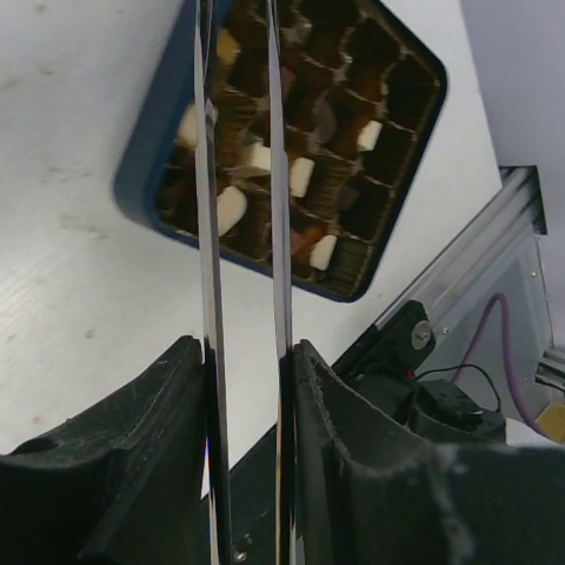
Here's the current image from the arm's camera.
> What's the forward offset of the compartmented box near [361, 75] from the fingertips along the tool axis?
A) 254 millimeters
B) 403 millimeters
A)
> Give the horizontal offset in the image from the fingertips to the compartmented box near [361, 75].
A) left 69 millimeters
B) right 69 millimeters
B)
